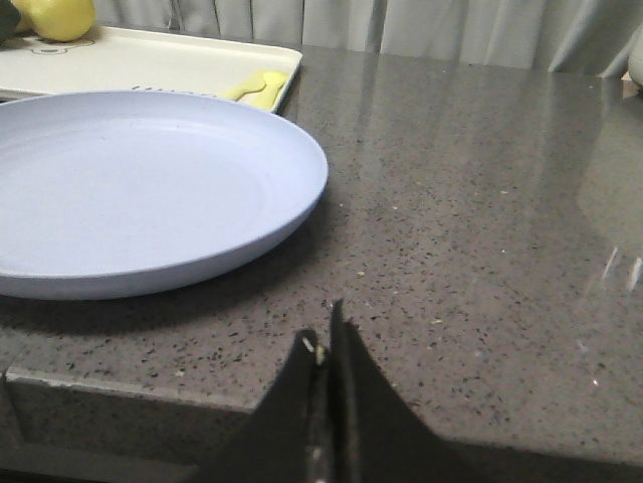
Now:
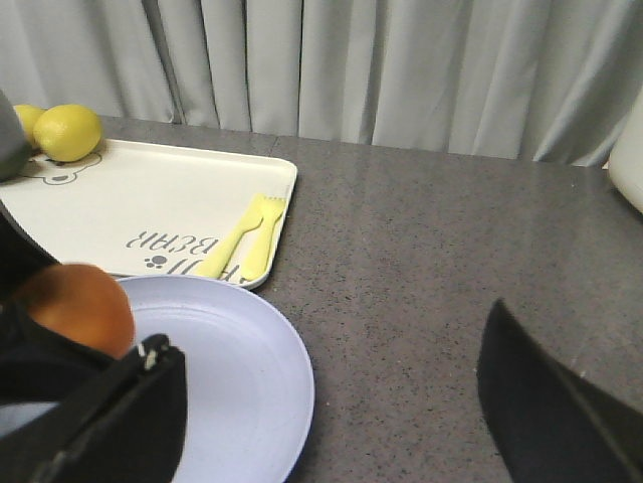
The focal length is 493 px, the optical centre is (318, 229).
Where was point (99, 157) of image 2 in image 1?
[92, 42]
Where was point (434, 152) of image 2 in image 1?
[445, 60]
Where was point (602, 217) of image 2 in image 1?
[625, 107]
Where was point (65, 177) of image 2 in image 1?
[55, 50]
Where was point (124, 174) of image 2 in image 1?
[117, 52]
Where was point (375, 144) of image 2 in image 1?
[383, 52]
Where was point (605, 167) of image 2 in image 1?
[624, 77]
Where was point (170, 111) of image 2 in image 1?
[168, 13]
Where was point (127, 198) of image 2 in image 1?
[119, 66]
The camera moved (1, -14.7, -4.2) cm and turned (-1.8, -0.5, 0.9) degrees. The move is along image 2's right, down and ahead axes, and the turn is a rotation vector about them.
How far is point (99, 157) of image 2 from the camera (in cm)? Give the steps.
Match in image 1: (92, 42)
Lens distortion: small
With the camera's turn undone = (92, 42) rotated by (1.8, 0.5, -0.9) degrees = (91, 28)
Shift in y = 28 - 157 = -129 px
Pixels from centre = 28 - 229 = -201 px
Depth = (focal length * move down - pixels from centre * move ahead) / shift = (493 * (-14.7) - (-201) * (-4.2)) / (-129) = (-7247.1 - 844.2) / (-129) = -8091.3 / (-129) = 62.7 cm
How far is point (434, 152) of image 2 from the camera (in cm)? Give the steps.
Match in image 1: (445, 60)
Lens distortion: small
With the camera's turn undone = (445, 60) rotated by (1.8, 0.5, -0.9) degrees = (448, 40)
Shift in y = 40 - 152 = -112 px
Pixels from centre = 40 - 229 = -189 px
Depth = (focal length * move down - pixels from centre * move ahead) / shift = (493 * (-14.7) - (-189) * (-4.2)) / (-112) = (-7247.1 - 793.8) / (-112) = -8040.9 / (-112) = 71.8 cm
